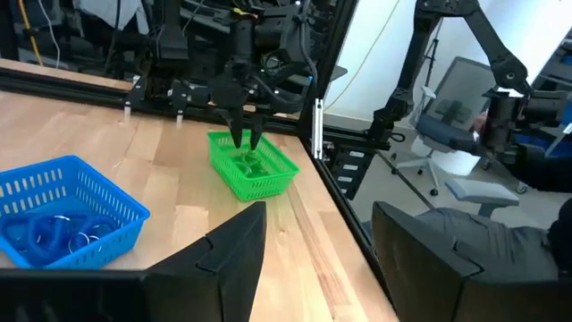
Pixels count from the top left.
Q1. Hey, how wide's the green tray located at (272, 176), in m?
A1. 0.173 metres

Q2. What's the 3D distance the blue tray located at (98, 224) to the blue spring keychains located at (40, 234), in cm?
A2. 5.5 centimetres

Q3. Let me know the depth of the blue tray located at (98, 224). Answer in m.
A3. 0.354 metres

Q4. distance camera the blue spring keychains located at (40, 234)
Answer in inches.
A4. 12.7 inches

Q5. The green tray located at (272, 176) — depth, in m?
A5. 0.483 metres

